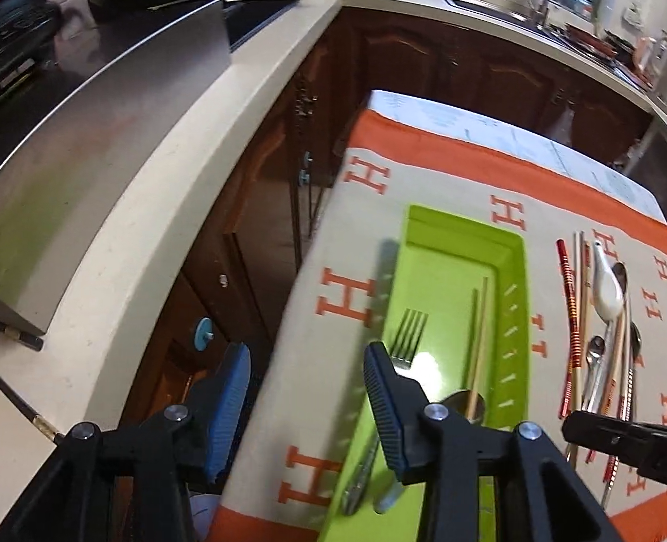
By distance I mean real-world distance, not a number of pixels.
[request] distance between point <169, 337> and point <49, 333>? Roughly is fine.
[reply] ~12 centimetres
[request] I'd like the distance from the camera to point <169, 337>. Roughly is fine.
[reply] ~25 centimetres
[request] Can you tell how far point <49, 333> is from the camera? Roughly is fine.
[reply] ~14 centimetres
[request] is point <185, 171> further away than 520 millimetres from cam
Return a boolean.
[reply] False
